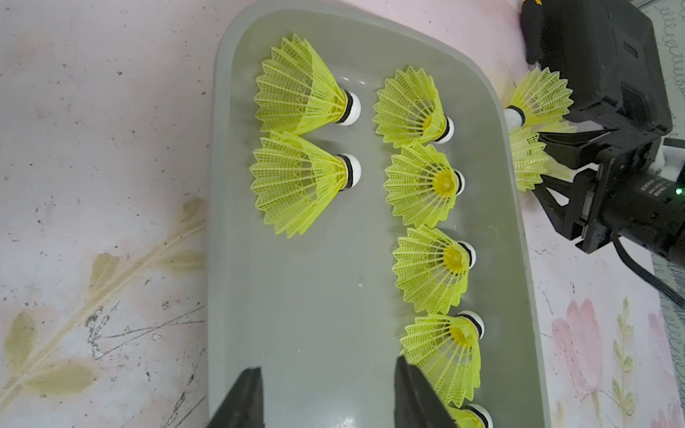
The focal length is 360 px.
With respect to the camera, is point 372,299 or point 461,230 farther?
point 461,230

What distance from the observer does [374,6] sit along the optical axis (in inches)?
13.31

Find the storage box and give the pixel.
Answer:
(221, 205)

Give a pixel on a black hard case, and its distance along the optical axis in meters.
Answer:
(604, 44), 0.456 meters

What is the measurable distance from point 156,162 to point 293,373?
158 millimetres

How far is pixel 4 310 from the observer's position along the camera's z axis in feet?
0.580

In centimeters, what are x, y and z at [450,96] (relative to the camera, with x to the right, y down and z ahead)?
(9.8, -10.2, 32.8)

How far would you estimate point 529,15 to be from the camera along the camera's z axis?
46.5 cm

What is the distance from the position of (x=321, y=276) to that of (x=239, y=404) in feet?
0.620

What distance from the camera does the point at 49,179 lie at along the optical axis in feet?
0.625

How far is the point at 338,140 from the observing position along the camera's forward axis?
29.2 centimetres

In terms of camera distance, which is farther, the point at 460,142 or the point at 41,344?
the point at 460,142

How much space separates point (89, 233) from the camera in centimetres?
19.8

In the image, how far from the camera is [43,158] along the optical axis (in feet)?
0.623

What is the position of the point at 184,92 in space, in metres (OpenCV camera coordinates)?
(-0.107, -0.077, 0.233)

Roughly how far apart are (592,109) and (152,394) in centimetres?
53.5

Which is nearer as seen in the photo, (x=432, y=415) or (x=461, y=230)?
(x=432, y=415)

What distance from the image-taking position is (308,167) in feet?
0.727

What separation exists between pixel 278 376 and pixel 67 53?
8.96 inches
